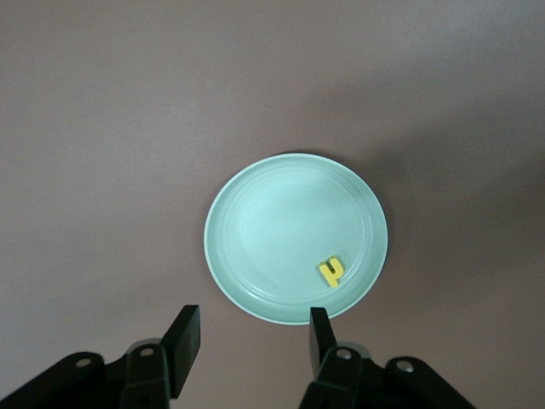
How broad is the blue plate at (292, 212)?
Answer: 19.8 cm
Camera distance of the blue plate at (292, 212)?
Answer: 37.3 cm
